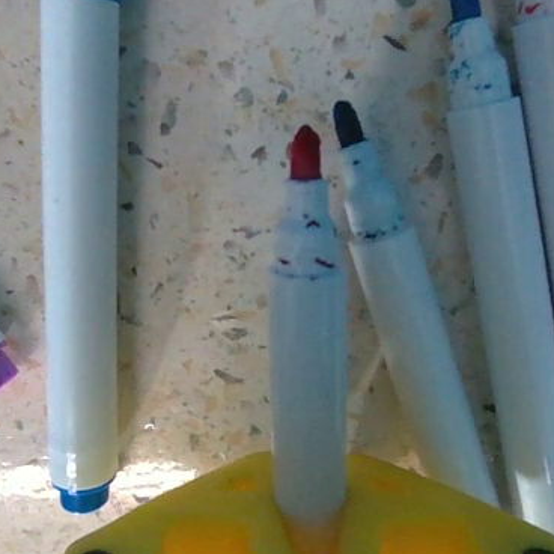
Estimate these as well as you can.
**Would cropping away the right half of this picture keep the blue-ended pen located at (x=82, y=202) in view?**
yes

**Which border of the frame, right or left, lies furthest from the blue-ended pen located at (x=82, y=202)?**
right

